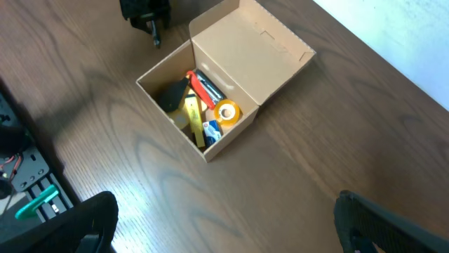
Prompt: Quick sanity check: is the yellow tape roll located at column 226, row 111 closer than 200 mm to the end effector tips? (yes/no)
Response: No.

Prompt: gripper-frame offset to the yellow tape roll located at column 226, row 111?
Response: Right by 7 mm, down by 109 mm, forward by 397 mm.

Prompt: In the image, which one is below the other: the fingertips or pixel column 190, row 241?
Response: Pixel column 190, row 241.

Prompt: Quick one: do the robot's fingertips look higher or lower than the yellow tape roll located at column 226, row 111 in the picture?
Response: Lower.

